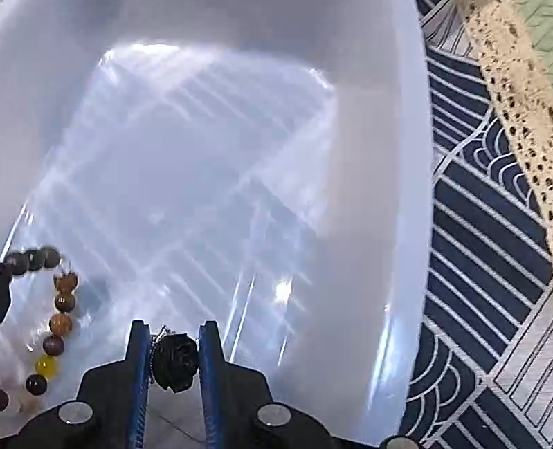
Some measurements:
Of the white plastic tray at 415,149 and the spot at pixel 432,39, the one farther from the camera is the spot at pixel 432,39.
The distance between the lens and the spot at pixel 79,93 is 22.7 centimetres.
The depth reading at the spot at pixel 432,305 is 17.1 centimetres.
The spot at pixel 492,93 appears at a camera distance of 20.7 centimetres.
